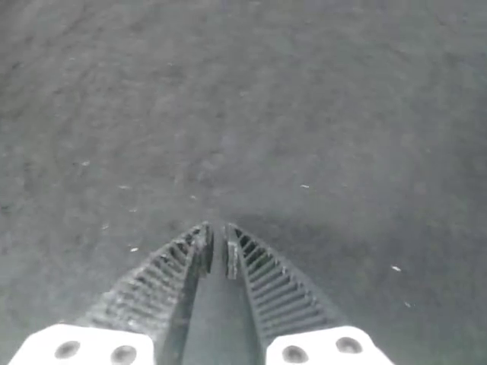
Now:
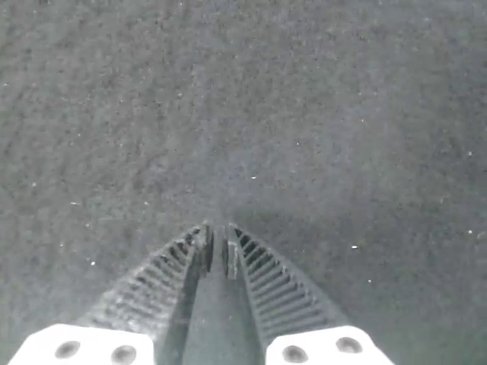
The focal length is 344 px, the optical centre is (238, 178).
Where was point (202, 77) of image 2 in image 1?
[265, 78]
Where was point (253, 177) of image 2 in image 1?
[304, 185]
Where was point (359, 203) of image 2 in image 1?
[407, 225]
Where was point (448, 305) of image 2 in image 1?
[481, 337]
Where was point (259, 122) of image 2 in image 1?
[317, 131]
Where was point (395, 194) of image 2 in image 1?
[444, 220]
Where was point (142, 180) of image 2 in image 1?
[194, 173]
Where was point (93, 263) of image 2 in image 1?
[136, 248]
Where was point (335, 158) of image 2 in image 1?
[389, 177]
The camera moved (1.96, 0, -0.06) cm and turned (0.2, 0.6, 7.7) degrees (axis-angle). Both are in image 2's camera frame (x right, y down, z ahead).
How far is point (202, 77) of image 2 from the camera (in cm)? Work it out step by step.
In image 1: (265, 78)
Lens distortion: small
With the camera's turn undone = (265, 78) rotated by (-0.2, -0.6, -7.7) degrees = (248, 77)
Shift in x = 248 - 202 = 46 px
Pixels from centre = 248 - 238 = 10 px
Depth = (focal length · move right - pixels from centre · move ahead) / shift = (344 · 1.96 - 10 · (-0.06)) / 46 = (674.24 - (-0.6)) / 46 = 674.84 / 46 = 14.7 cm
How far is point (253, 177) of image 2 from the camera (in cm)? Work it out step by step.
In image 1: (304, 185)
Lens distortion: small
With the camera's turn undone = (304, 185) rotated by (-0.2, -0.6, -7.7) degrees = (301, 178)
Shift in x = 301 - 253 = 48 px
Pixels from centre = 301 - 238 = 63 px
Depth = (focal length · move right - pixels from centre · move ahead) / shift = (344 · 1.96 - 63 · (-0.06)) / 48 = (674.24 - (-3.78)) / 48 = 678.02 / 48 = 14.1 cm
